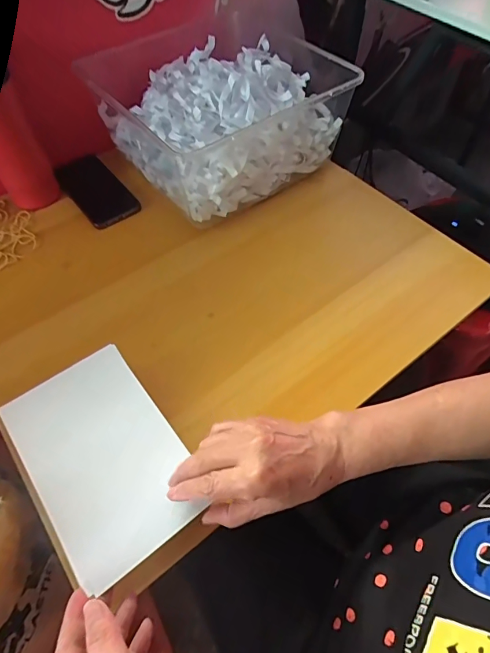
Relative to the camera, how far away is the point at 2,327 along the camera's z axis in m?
0.500

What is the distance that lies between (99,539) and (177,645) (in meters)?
0.659

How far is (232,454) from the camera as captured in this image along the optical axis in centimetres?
31.4

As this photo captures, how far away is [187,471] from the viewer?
33.5cm

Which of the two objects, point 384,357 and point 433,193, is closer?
point 384,357

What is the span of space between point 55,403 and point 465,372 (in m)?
0.690

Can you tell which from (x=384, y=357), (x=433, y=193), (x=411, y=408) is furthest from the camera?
(x=433, y=193)

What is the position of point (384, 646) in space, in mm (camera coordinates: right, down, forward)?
(93, 213, 269)

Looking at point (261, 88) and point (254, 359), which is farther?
point (261, 88)

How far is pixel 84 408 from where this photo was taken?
38.6 centimetres

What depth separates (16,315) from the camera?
1.666ft

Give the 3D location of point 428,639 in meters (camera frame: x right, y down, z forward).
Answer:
(0.104, 0.177, 0.228)

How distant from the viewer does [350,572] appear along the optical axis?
39.6cm

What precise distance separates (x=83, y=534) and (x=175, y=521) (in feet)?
0.254

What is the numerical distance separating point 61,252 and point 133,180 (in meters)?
0.168

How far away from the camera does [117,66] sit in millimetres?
598

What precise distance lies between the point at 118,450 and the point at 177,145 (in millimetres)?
395

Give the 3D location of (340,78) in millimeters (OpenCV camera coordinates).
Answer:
(140, -362, 600)

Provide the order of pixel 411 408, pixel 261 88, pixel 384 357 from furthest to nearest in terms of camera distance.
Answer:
pixel 261 88, pixel 384 357, pixel 411 408

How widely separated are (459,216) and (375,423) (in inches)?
20.73

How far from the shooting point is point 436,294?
0.517 m

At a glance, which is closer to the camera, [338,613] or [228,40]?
[338,613]

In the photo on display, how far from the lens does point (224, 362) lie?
1.566 feet
